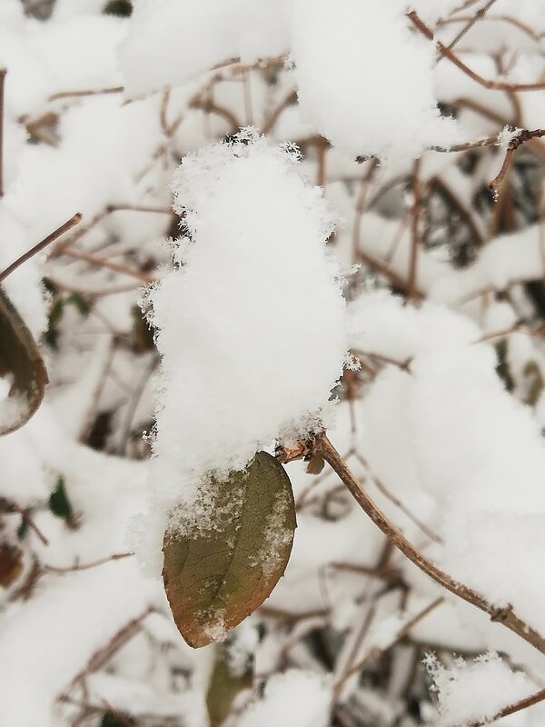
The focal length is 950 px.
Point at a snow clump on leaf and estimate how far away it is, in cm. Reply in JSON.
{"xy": [242, 317], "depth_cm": 21.9}
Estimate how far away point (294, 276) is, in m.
0.22
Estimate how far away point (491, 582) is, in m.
0.29
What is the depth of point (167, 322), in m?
0.22
